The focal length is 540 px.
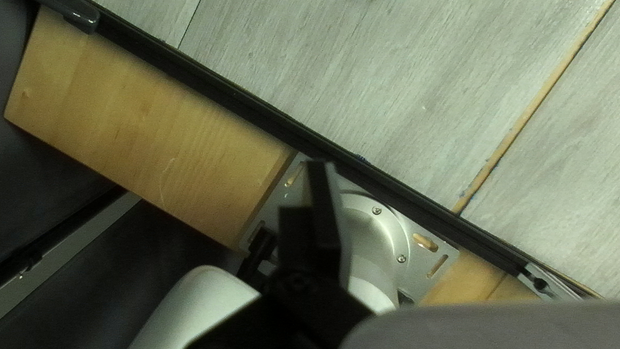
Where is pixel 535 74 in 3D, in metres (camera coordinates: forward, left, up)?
(0.487, -0.195, 0.087)

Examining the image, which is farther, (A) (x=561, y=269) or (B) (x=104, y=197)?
(B) (x=104, y=197)

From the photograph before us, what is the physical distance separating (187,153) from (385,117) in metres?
0.201

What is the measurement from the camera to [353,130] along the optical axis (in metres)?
0.519

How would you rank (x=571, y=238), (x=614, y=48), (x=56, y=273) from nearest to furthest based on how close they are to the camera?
(x=614, y=48), (x=571, y=238), (x=56, y=273)

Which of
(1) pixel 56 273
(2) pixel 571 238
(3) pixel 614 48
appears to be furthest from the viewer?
(1) pixel 56 273

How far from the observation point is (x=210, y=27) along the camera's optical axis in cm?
50.8

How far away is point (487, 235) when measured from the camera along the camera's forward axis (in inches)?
20.67

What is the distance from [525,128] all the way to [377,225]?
161mm

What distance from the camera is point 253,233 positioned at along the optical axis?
0.556 meters

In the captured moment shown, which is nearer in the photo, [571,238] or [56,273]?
[571,238]

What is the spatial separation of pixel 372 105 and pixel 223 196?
0.581ft

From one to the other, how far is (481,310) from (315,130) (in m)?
0.447

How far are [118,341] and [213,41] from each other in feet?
1.321

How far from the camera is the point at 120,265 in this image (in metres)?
0.773

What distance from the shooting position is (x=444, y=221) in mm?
523

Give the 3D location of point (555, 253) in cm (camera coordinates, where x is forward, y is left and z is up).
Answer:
(52.8, -23.2, -7.5)

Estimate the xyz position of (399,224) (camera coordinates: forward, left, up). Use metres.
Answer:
(0.527, -0.086, -0.048)

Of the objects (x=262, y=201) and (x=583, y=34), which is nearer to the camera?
(x=583, y=34)

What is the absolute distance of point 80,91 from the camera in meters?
0.541

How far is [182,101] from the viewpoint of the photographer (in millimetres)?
531

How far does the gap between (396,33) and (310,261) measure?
41.3 cm

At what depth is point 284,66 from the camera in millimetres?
510
